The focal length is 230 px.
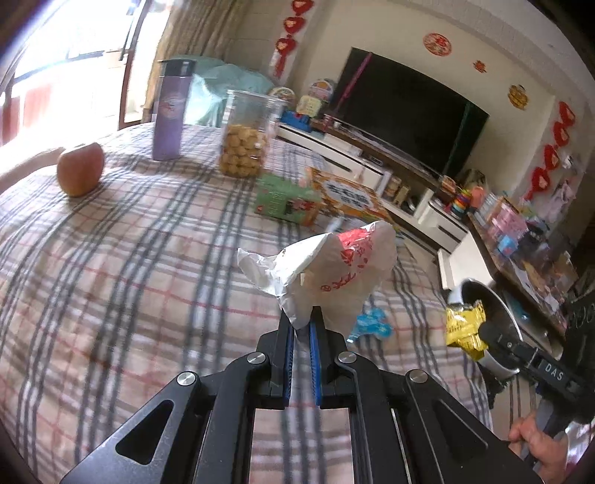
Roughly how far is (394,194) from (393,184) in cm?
8.7

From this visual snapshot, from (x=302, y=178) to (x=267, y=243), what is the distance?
9.29 inches

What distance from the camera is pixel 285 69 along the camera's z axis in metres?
1.655

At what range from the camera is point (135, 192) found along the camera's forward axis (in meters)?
0.264

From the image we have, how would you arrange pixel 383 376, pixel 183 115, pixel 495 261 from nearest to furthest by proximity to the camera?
1. pixel 383 376
2. pixel 183 115
3. pixel 495 261

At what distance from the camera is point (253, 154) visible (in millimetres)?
364

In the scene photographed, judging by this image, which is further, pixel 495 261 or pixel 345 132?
pixel 345 132

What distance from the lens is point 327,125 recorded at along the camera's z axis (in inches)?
63.57

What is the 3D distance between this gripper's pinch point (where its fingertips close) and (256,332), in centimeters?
7.3

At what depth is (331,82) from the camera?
1619 millimetres

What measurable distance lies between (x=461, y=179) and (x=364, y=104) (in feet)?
3.336

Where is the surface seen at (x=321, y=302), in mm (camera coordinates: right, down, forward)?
(10, 23, 112)

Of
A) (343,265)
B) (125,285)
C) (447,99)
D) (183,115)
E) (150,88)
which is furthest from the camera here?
(150,88)

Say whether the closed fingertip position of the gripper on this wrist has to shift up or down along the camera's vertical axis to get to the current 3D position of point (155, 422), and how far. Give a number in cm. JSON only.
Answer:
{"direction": "down", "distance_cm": 1.6}

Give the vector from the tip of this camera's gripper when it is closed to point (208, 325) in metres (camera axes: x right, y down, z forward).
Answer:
(-0.076, 0.023, 0.042)

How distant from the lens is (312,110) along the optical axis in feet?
5.545

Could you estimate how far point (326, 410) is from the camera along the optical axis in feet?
0.503

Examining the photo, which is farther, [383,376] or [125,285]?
[125,285]

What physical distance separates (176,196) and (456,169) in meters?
1.837

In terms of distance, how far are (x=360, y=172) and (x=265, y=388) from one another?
5.758 ft

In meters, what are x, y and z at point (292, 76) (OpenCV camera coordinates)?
(-0.080, -1.732, 1.723)

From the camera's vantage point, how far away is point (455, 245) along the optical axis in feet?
4.831

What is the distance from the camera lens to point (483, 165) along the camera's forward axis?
1.364 meters

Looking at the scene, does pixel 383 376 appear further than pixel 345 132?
No

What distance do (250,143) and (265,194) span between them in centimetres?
12.7

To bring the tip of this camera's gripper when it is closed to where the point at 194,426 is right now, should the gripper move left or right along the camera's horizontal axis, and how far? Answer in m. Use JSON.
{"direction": "left", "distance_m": 0.033}

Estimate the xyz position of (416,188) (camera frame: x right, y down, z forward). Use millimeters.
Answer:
(924, -536, 1618)
